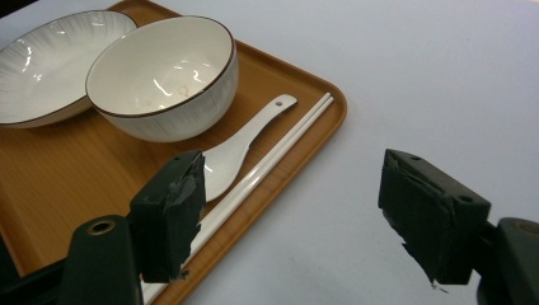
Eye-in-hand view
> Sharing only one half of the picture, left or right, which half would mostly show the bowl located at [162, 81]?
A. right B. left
B. left
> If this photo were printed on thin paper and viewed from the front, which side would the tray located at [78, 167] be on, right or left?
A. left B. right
A. left
